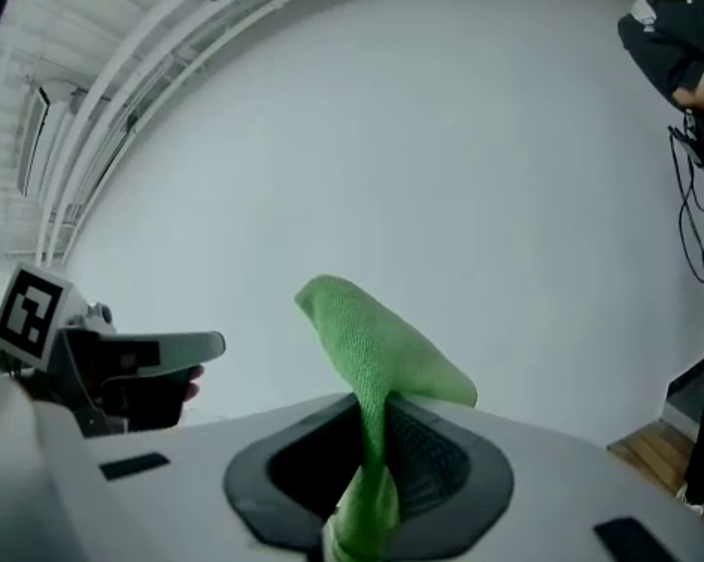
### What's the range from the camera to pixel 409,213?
71.8 centimeters

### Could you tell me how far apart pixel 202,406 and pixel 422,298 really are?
133.5 centimeters

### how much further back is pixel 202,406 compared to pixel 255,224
17.8 centimeters

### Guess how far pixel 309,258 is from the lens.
83.5 centimeters

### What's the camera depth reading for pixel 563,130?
52.2 centimeters

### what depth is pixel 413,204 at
71.3 centimeters

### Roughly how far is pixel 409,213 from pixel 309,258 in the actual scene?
39.3 centimeters

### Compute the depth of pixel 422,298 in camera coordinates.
71.0 centimeters

